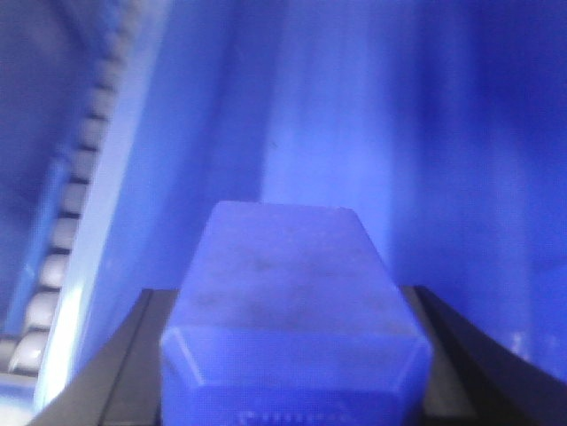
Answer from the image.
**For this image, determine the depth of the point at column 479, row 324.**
about 14.6in

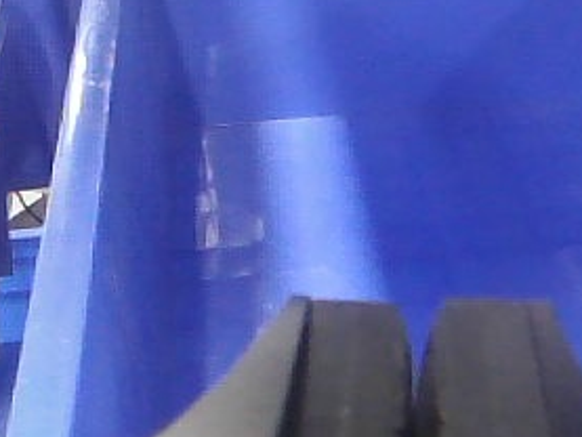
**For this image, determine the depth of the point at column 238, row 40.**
about 26.4in

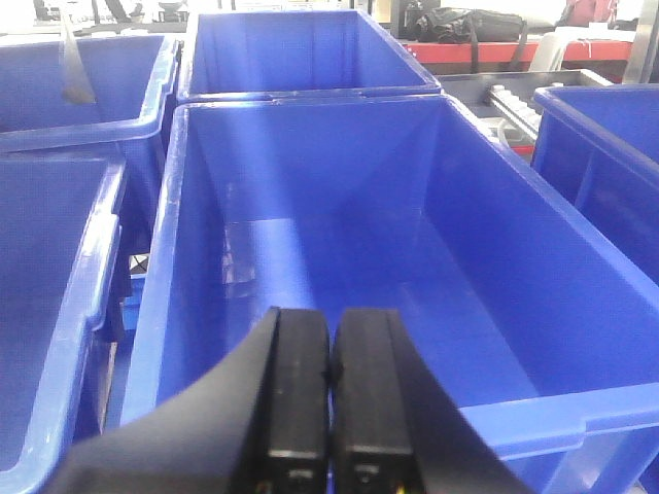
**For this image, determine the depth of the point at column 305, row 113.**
about 25.2in

